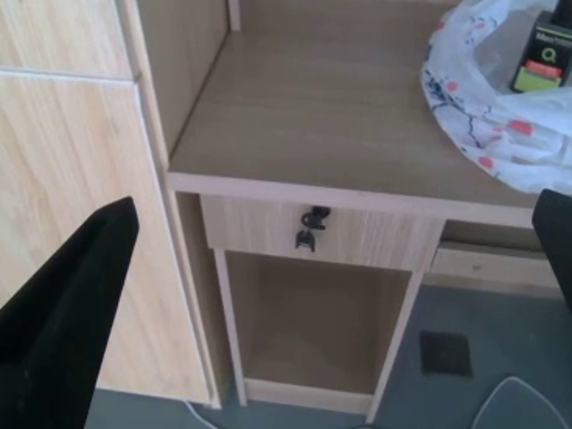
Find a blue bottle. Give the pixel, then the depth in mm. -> This image doesn't seem to have a blue bottle in it.
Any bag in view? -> yes
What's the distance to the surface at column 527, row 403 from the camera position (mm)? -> Approximately 1011 mm.
